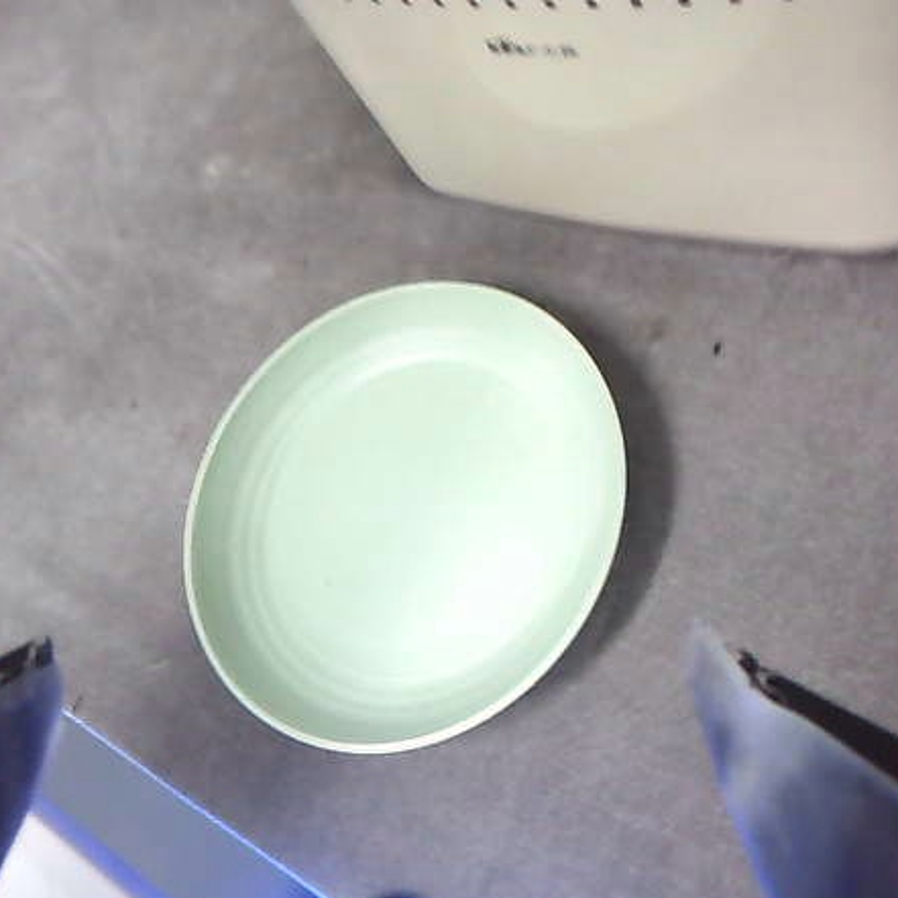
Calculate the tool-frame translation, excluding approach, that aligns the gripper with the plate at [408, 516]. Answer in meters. You'd move 0.010 m right and 0.080 m down.
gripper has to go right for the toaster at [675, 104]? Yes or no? Yes
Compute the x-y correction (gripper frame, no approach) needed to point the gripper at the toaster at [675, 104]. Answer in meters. Go 0.090 m right and 0.079 m up.
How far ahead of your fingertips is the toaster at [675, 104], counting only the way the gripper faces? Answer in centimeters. Roughly 19.1 cm.
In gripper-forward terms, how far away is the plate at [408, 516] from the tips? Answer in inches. 9.5 in forward.
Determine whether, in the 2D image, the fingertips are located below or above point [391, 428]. The fingertips appear below point [391, 428] in the 2D image.
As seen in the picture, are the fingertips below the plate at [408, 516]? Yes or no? Yes.
